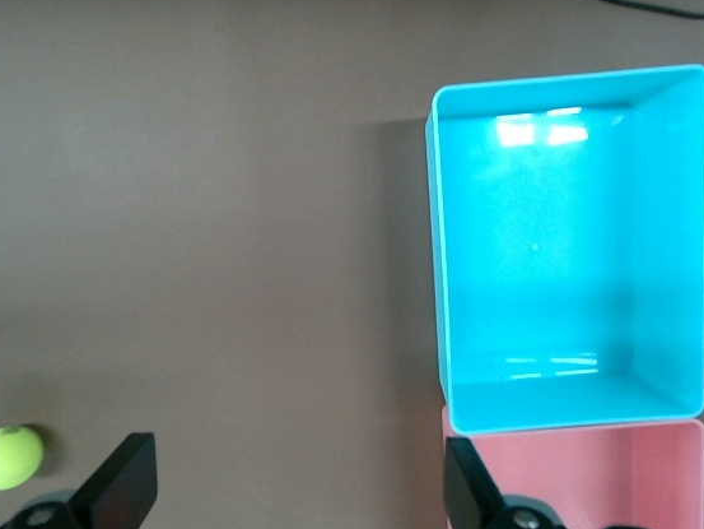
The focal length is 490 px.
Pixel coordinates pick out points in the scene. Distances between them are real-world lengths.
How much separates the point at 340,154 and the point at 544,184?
22.2 centimetres

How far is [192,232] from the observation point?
0.538m

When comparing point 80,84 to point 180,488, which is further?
point 180,488

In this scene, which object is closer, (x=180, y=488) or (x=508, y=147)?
(x=508, y=147)

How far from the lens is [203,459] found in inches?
22.39

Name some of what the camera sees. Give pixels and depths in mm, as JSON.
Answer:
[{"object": "pink rectangular plastic bin", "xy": [588, 463], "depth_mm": 566}, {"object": "fuzzy yellow-green tennis ball", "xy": [8, 455], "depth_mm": 517}]

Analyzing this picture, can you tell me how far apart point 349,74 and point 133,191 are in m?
0.267

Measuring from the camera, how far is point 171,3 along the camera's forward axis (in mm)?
511

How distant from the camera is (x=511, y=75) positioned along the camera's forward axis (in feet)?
1.721

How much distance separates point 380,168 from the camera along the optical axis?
53.3 centimetres

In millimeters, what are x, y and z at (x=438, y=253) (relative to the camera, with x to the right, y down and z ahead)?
(85, -11, 487)

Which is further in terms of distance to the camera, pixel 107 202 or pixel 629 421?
pixel 107 202

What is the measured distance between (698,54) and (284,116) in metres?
0.439

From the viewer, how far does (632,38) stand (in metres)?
0.522

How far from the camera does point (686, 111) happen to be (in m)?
0.454

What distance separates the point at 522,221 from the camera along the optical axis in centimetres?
54.1

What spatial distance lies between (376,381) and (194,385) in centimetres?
20.9

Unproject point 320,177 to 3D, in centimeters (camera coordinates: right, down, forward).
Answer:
(-3.5, -9.4, 53.3)
